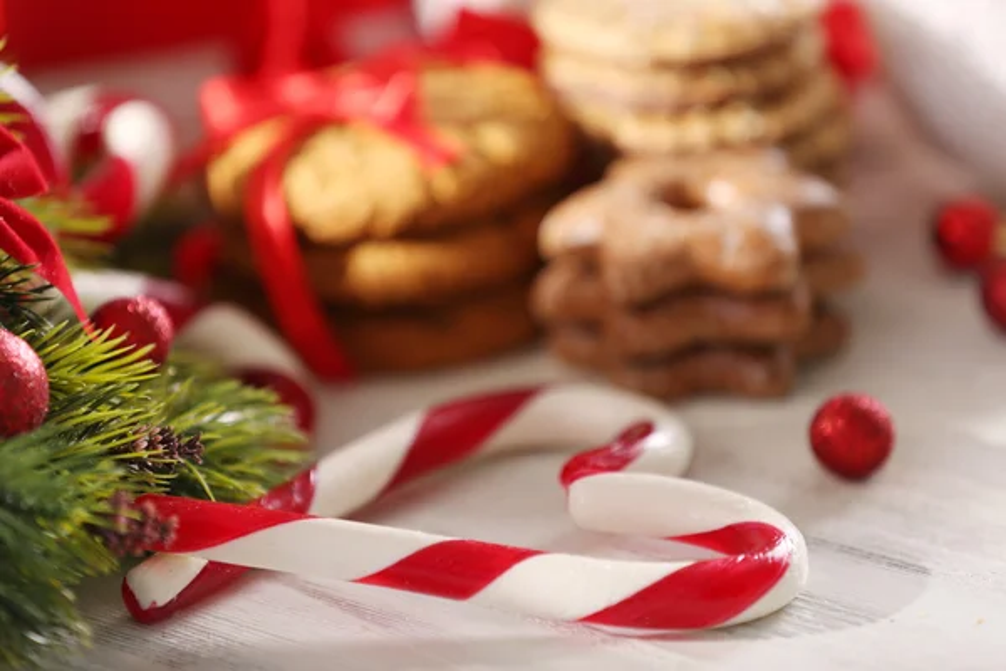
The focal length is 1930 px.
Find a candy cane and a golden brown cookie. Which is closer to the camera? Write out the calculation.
Candy cane: pixel (507, 567), depth ~ 35.3 cm
Golden brown cookie: pixel (396, 171), depth ~ 44.3 cm
Comparison: 35.3 < 44.3
Answer: candy cane
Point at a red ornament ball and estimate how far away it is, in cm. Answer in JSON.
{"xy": [852, 435], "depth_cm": 39.2}
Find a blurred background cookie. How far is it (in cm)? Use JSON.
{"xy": [698, 275], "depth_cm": 42.5}
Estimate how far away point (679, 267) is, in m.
0.422
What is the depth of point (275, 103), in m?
0.472
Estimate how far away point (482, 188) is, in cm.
44.6
